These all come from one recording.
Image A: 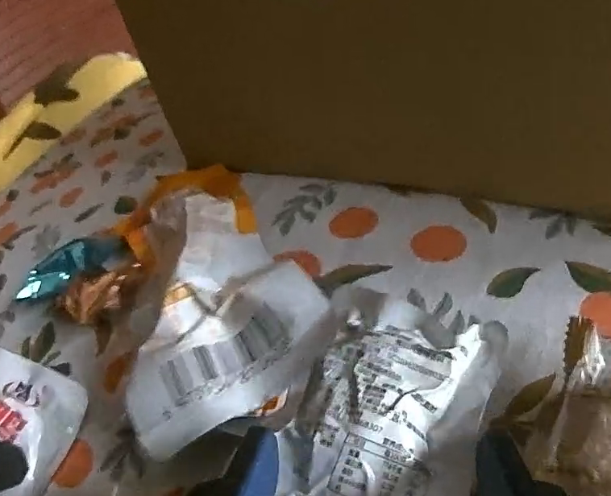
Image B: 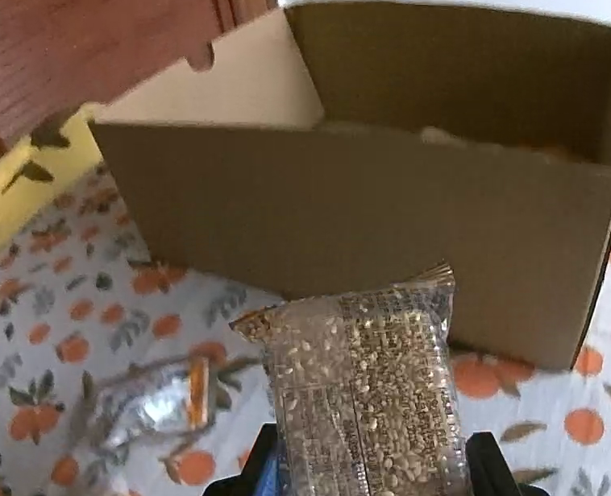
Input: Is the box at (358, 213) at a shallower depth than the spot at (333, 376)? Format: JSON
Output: {"estimate": false}
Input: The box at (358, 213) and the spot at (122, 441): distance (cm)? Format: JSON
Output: {"estimate_cm": 17.8}
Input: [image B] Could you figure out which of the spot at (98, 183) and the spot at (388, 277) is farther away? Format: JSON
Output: {"estimate": "spot at (98, 183)"}
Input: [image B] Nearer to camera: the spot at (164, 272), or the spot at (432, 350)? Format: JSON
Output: {"estimate": "spot at (432, 350)"}
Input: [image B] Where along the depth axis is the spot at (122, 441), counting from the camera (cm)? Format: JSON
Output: {"estimate_cm": 25.0}
